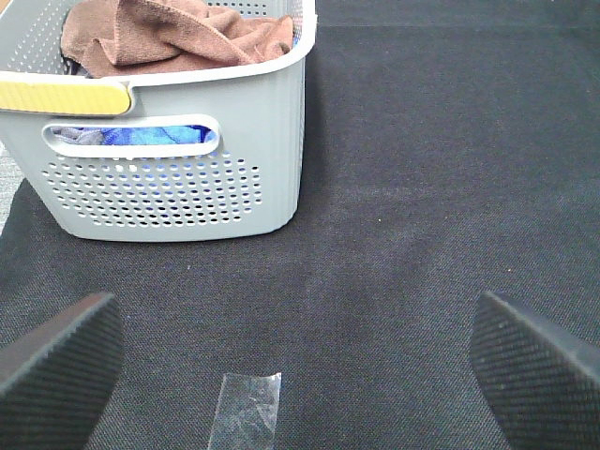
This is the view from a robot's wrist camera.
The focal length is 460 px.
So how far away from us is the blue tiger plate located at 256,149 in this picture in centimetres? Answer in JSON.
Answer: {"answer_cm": null}
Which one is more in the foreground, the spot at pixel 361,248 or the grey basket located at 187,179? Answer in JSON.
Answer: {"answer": "grey basket located at 187,179"}
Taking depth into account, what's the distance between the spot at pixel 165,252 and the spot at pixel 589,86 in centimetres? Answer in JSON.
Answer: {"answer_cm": 54.7}
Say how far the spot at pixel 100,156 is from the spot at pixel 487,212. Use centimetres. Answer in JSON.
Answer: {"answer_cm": 35.4}
